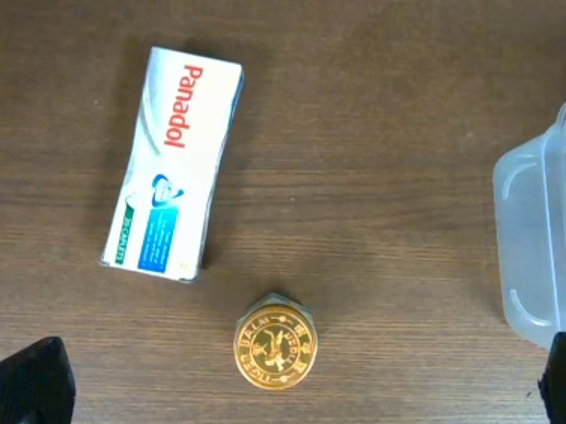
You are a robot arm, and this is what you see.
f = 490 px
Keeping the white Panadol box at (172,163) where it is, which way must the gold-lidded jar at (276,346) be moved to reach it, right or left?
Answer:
left
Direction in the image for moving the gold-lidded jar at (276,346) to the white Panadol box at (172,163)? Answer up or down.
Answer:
up
